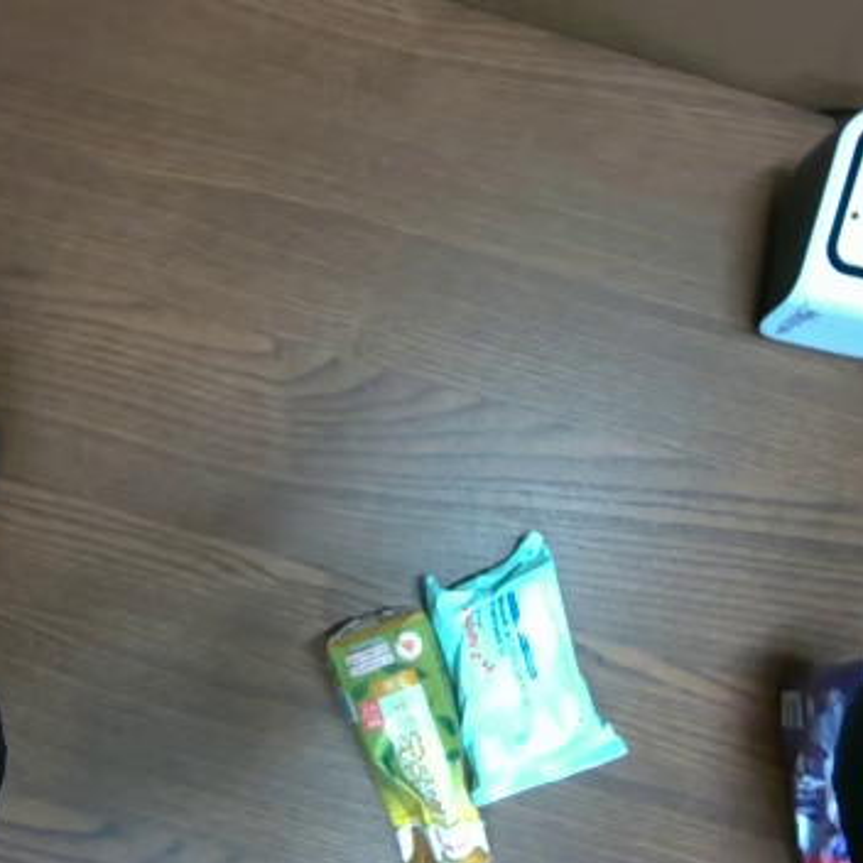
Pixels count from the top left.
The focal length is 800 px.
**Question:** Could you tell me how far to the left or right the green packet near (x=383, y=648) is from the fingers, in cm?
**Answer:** 1.2cm left

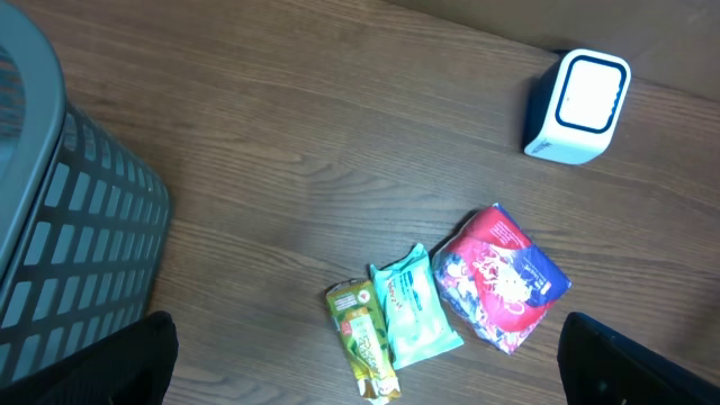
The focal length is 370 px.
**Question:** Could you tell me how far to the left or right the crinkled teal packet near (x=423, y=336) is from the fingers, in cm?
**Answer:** 7.3cm right

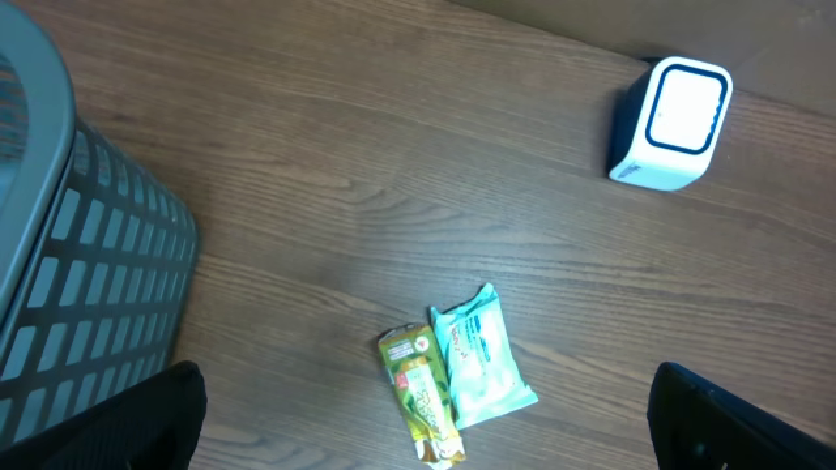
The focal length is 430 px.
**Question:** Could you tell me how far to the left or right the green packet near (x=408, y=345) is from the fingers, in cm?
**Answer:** 1.2cm left

